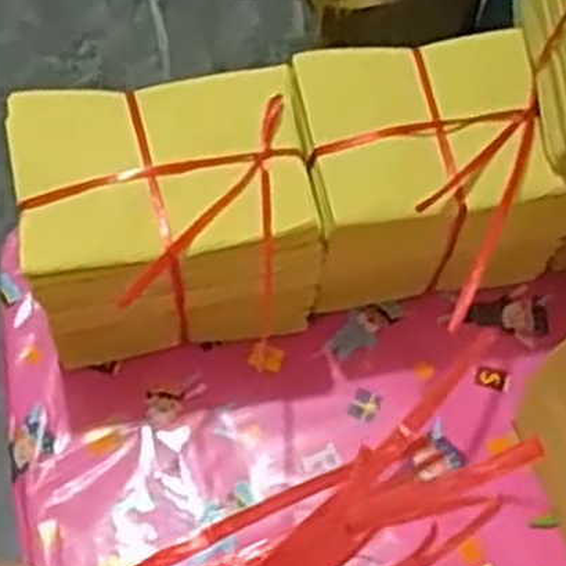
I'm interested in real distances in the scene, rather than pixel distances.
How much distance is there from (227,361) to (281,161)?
15.1 cm

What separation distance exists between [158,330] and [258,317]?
63 mm

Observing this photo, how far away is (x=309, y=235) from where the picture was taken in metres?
0.583

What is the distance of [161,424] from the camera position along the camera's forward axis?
663 millimetres

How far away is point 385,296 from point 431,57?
0.513ft

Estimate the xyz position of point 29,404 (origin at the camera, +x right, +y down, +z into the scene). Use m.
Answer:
(-0.162, 0.078, 0.673)

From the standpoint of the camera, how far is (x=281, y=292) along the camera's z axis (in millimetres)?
637

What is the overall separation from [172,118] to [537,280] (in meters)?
0.280

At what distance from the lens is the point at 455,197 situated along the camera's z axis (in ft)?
1.955

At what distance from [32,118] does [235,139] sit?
117mm

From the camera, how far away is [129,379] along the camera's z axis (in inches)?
26.71

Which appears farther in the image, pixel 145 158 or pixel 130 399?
pixel 130 399

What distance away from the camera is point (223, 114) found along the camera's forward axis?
60.3cm

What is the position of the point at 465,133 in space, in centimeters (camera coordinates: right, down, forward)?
(10.6, -8.6, 61.6)

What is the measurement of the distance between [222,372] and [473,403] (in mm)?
166

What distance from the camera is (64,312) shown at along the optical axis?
1.979 feet

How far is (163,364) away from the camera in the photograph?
68.3 centimetres

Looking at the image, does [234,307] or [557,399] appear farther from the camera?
[234,307]

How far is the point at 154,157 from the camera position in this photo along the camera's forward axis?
1.962 feet

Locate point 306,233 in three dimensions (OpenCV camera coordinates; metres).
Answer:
(0.013, -0.027, 0.580)

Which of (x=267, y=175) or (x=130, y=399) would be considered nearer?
(x=267, y=175)
